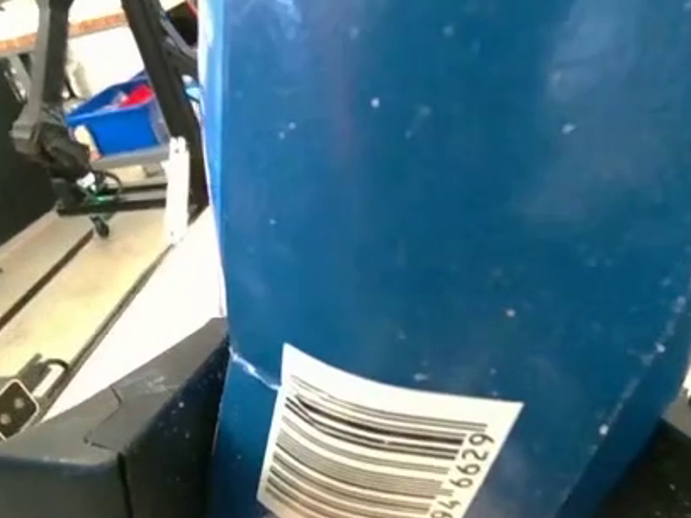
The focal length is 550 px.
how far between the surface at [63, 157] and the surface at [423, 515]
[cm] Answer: 89.4 cm
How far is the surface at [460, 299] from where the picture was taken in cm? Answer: 5.6 cm
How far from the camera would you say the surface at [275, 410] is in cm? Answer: 6.8 cm
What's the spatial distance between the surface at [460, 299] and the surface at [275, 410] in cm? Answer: 2.7 cm
